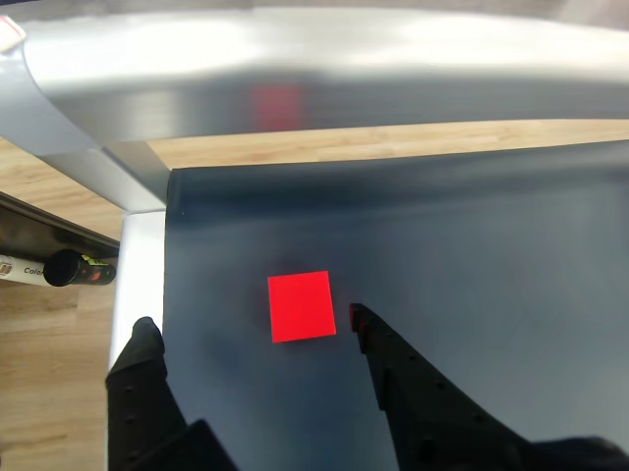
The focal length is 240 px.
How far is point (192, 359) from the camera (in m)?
0.132
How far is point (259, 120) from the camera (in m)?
0.095
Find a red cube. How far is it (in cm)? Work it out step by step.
Pixel: (302, 307)
Opposite edges: (297, 274), (304, 338)
Apparent size = √((304 - 297)² + (338 - 274)²) = 64 px
True size ≈ 3.0 cm
Depth = focal length · true size / apparent size = 240 · 3.0 / 64 = 11.2 cm
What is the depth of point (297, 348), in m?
0.137
